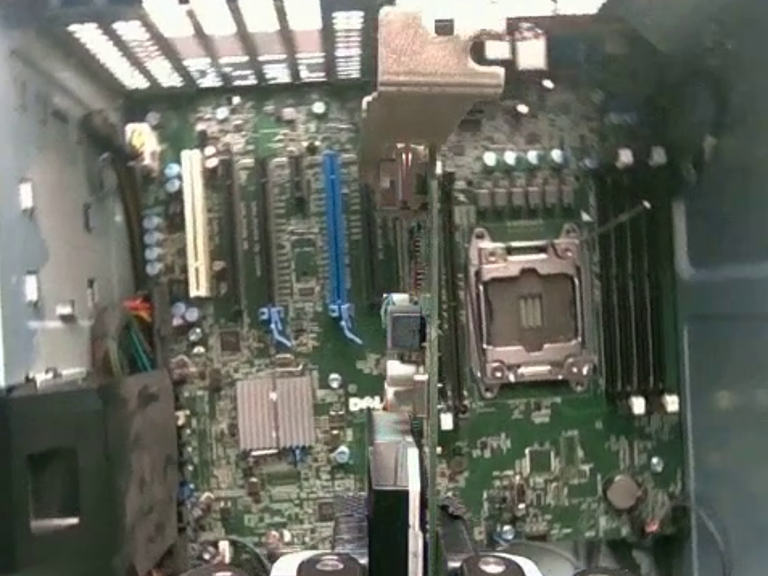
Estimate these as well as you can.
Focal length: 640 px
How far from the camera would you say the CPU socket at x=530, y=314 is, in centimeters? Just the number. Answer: 38
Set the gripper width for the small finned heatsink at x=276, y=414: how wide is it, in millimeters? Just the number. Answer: 44
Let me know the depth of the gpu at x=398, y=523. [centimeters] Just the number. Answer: 12
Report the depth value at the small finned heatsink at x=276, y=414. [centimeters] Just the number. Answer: 38
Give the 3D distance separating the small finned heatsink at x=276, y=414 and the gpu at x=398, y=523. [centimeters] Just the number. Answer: 26
